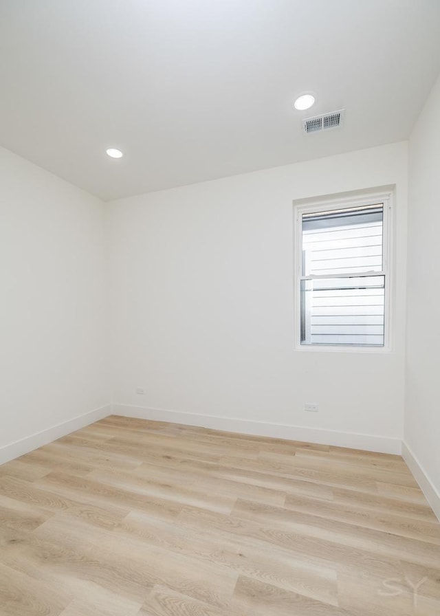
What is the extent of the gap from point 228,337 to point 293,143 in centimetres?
202

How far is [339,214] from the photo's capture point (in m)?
2.84

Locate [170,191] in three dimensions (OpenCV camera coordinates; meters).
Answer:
(-0.61, -1.44, 3.30)

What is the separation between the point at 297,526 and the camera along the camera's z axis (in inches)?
64.6

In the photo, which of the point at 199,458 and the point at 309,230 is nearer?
the point at 199,458

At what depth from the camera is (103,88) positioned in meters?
1.84

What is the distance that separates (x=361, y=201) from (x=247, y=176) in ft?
4.03

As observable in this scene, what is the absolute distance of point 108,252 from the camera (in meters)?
3.64

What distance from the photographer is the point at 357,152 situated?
8.43ft

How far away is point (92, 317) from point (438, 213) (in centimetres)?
361

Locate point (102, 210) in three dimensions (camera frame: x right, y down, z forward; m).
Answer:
(-1.60, -1.33, 3.64)

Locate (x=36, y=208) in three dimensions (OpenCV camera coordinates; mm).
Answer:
(-1897, -1028, 2768)

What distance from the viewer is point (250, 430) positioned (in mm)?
2951

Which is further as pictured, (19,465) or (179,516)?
(19,465)

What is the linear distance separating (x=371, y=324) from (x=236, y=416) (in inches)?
68.6

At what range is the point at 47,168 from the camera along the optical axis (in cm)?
284

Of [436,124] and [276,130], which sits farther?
[276,130]

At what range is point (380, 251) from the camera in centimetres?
270

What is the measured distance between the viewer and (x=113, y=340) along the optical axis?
11.9 ft

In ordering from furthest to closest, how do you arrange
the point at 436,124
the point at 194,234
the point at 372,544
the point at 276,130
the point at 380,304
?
the point at 194,234 > the point at 380,304 > the point at 276,130 > the point at 436,124 > the point at 372,544

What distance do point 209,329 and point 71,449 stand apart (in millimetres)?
1839

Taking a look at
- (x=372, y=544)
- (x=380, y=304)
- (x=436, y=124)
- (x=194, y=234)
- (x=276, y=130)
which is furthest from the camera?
(x=194, y=234)

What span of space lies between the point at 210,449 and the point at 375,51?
3267 mm
